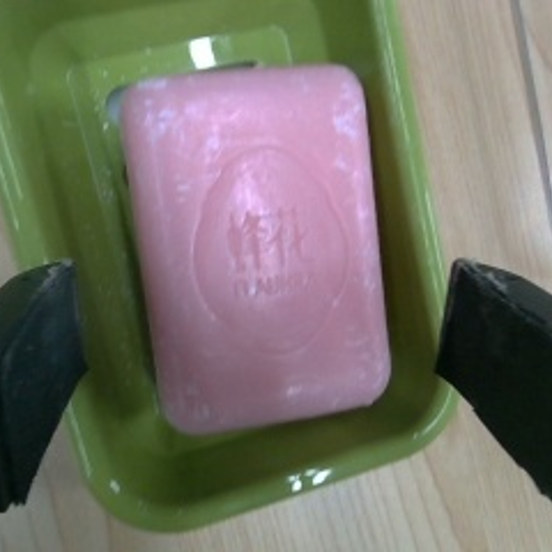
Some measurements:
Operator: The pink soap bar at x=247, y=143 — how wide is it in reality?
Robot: Maybe 5.1cm.
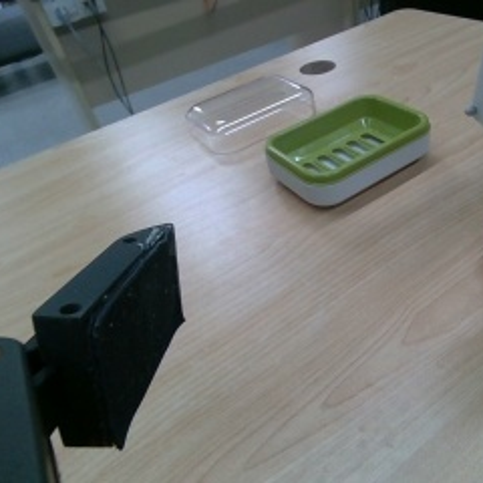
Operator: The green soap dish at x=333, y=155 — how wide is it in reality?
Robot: Maybe 13.8cm.
